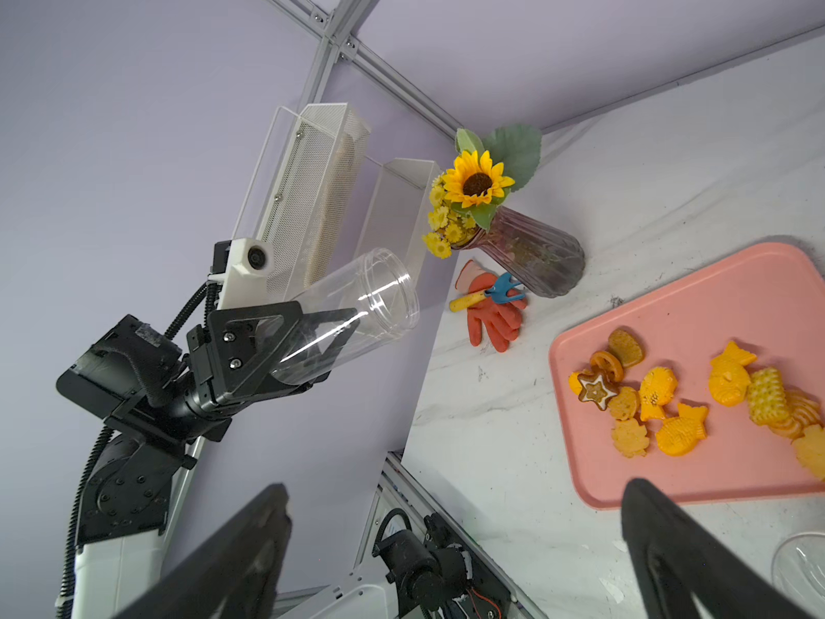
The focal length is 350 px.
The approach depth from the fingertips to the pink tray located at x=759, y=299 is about 26.6 centimeters.
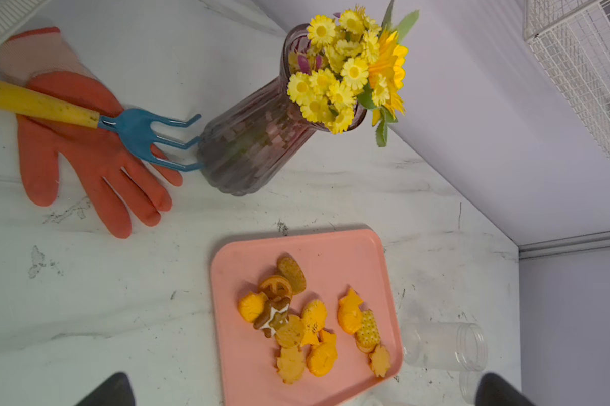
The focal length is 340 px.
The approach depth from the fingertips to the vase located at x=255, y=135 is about 28.2 centimeters.
